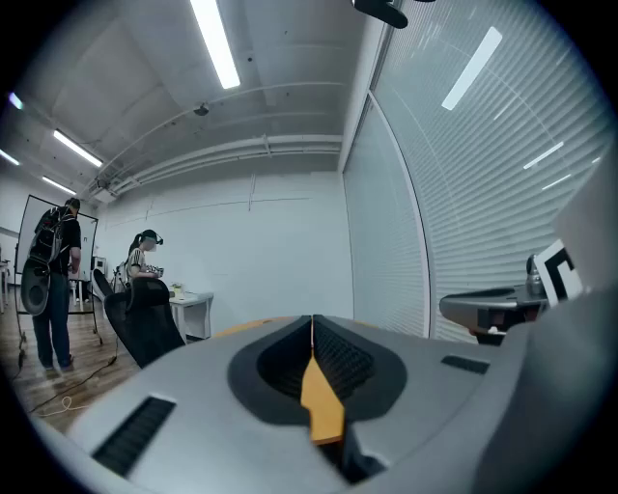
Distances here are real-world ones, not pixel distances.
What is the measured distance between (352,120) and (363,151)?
0.45 metres

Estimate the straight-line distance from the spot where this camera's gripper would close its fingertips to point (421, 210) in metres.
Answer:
0.72

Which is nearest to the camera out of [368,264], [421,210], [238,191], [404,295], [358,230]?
[421,210]

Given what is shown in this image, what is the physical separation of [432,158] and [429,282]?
54.7cm

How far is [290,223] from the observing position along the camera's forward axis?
199.6 cm

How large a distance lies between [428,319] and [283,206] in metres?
2.02

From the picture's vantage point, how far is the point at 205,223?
199.0 cm

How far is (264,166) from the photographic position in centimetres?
226.0

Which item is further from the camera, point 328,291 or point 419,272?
point 328,291

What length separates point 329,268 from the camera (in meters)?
1.84

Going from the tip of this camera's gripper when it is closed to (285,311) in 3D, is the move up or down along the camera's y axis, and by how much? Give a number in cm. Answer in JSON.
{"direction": "down", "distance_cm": 77.0}

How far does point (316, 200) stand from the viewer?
209.1 cm

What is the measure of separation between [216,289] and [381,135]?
245.4cm

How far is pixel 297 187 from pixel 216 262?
1.64 metres

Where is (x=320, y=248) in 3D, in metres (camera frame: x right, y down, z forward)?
(0.138, 0.038, 1.911)

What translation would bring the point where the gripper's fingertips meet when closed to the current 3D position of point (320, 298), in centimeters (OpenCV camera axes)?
(12.2, 61.3, 164.1)

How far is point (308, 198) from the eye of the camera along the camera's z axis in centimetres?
209.9

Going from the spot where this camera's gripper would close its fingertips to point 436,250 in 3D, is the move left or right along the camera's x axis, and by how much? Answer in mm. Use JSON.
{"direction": "right", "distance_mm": 525}

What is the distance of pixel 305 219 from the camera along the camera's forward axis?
2012mm

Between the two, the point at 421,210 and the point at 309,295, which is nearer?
the point at 421,210

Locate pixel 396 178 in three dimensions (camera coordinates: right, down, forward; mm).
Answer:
(520, -407, 749)

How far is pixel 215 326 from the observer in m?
1.62

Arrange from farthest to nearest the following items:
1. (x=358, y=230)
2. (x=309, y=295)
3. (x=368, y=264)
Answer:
(x=309, y=295), (x=358, y=230), (x=368, y=264)

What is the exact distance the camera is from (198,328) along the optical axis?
5.177 feet

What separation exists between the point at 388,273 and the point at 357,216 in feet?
2.48

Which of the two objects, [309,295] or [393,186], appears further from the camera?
[309,295]

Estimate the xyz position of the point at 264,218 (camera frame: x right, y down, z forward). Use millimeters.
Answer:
(-654, -390, 2011)
